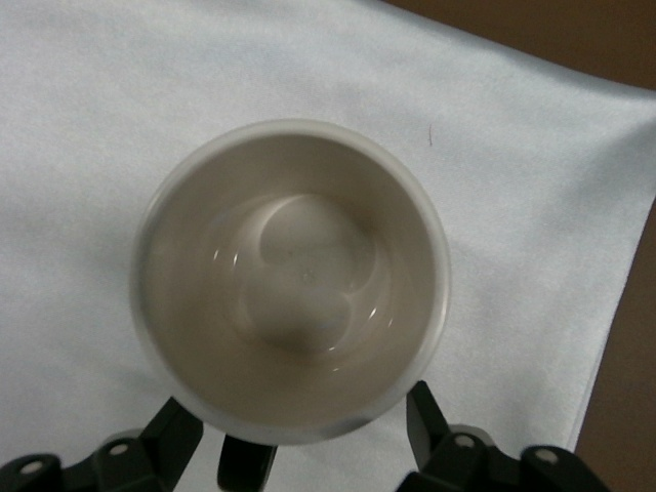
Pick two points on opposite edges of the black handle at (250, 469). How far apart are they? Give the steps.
Physical size ≈ 1.7 cm
Endpoints: (219, 462), (269, 474)
Size in pixels = √((269 − 219)² + (474 − 462)²) = 51 px
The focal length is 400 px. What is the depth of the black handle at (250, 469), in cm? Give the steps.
Distance = focal length × physical size ÷ size in pixels = 400 × 1.7 ÷ 51 = 13.3 cm
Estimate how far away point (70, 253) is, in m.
0.202
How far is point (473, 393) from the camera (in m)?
0.193
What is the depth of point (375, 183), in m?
0.167
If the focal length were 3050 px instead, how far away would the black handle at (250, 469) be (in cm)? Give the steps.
Distance = focal length × physical size ÷ size in pixels = 3050 × 1.7 ÷ 51 = 101.7 cm
